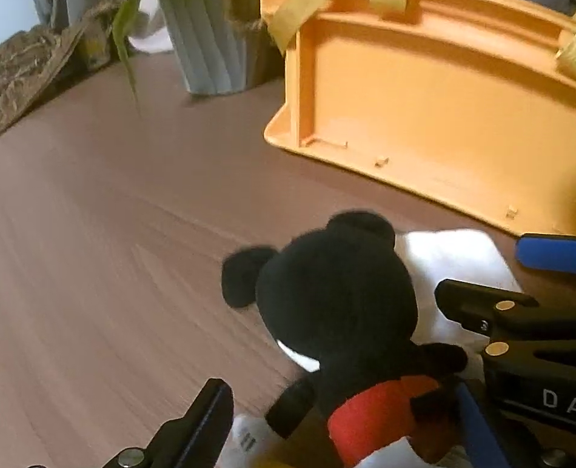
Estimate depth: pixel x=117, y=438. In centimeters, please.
14 cm
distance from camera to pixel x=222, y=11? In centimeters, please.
32 cm
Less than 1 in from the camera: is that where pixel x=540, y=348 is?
nope
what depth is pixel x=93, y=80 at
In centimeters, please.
53 cm
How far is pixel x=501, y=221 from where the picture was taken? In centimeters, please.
20 cm
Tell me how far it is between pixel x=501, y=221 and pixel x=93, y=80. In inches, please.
25 in
